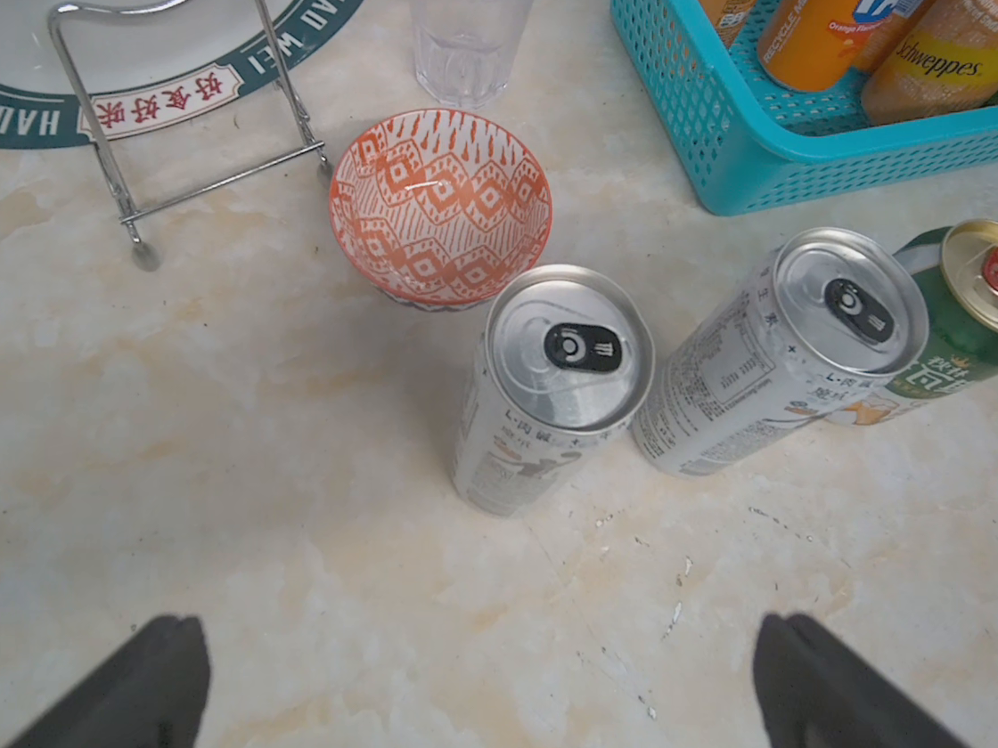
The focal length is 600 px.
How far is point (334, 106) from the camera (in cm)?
39.6
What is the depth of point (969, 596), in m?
0.30
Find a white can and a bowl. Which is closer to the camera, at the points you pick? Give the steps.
White can: at (564, 362), depth ≈ 18.3 cm
Bowl: at (439, 188), depth ≈ 35.5 cm
Comparison: 18.3 < 35.5
Closer: white can
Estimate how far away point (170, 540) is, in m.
0.28
